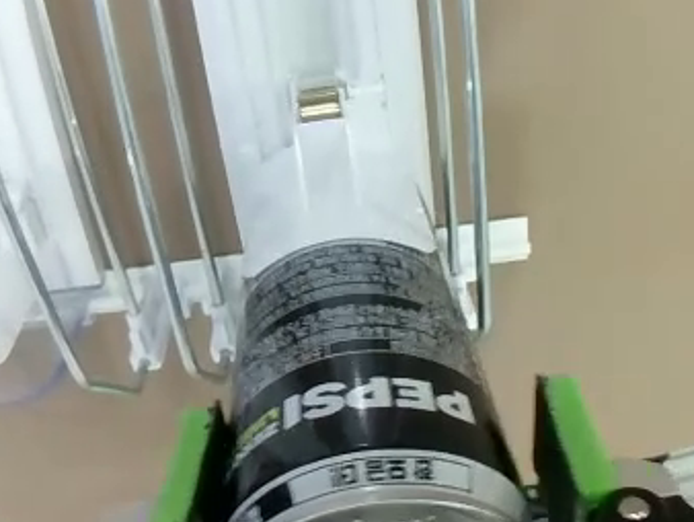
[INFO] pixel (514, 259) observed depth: 26.6 cm
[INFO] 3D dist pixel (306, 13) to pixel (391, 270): 9.4 cm
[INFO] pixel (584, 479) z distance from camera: 11.1 cm
